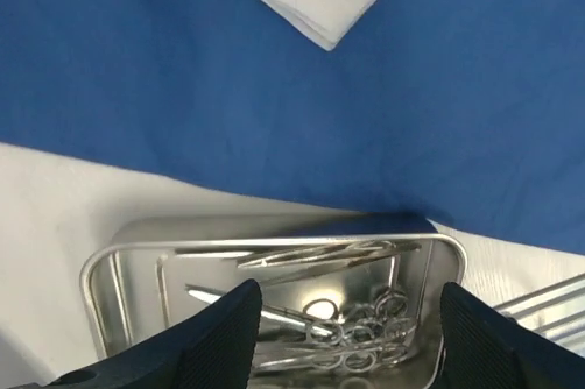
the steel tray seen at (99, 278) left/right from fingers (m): 0.151 left
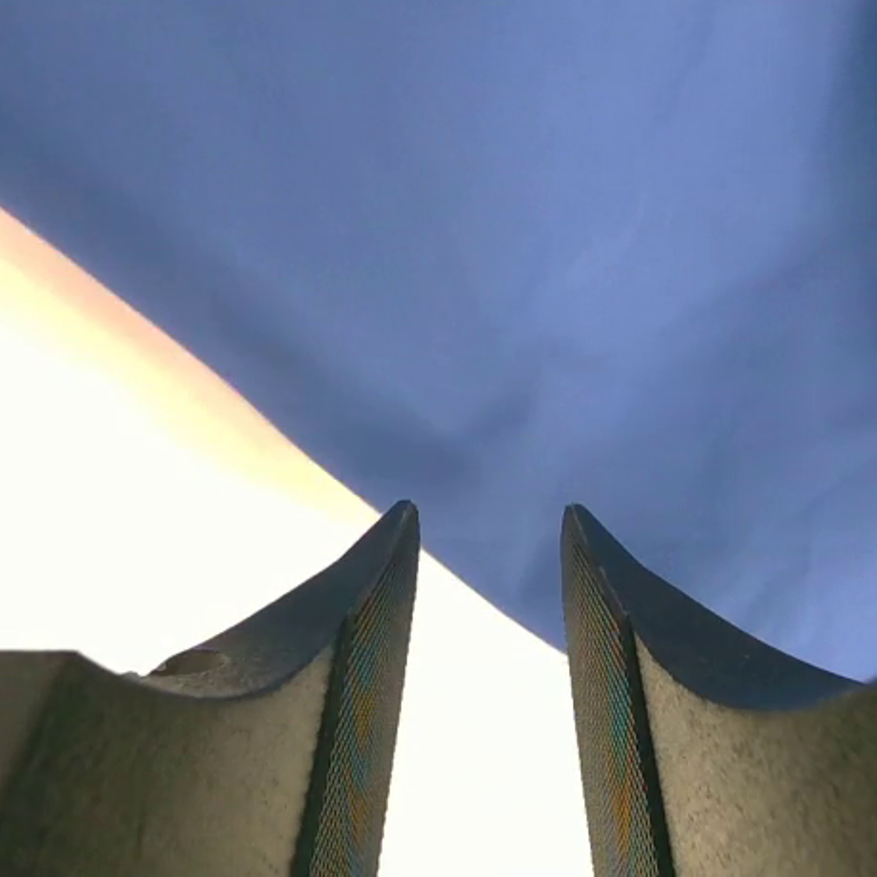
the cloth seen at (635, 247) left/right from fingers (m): 0.035 right
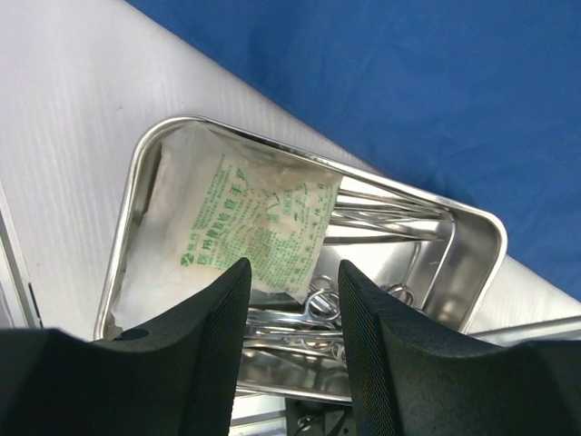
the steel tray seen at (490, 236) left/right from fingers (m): 0.134 right
